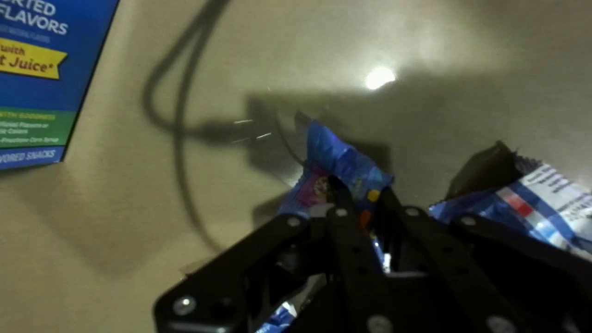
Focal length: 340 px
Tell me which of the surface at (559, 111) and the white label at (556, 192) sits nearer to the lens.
The white label at (556, 192)
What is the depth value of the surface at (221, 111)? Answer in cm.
20.0 cm
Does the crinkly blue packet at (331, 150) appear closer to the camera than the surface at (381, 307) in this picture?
Nope
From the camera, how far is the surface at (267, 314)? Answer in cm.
10.6 cm
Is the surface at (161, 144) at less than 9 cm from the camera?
Nope
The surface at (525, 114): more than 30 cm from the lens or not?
Nope
